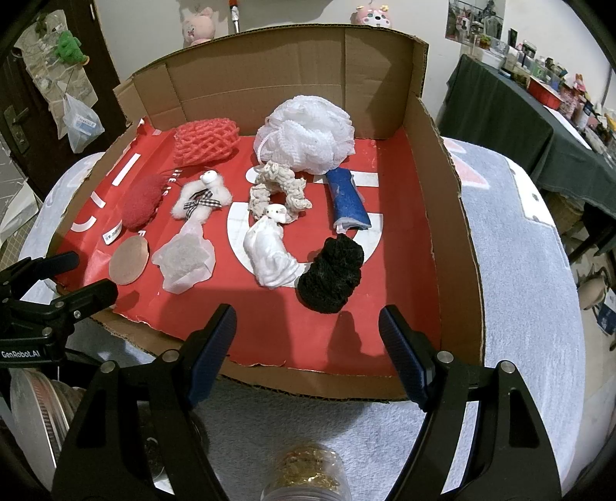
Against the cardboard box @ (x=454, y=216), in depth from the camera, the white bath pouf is farther.
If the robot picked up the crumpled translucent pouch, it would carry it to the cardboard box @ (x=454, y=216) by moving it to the right in the frame.
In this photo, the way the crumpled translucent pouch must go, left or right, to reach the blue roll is right.
